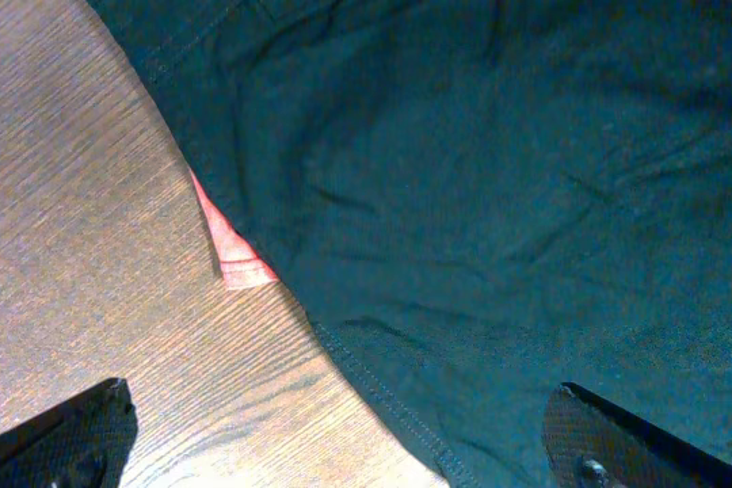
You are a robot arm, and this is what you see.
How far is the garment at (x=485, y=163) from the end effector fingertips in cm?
17.6 centimeters
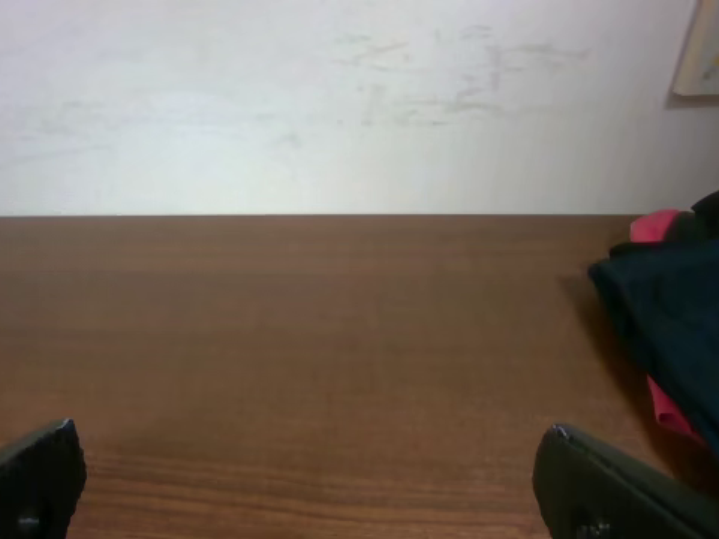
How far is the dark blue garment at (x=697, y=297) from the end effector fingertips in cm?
40.6 centimeters
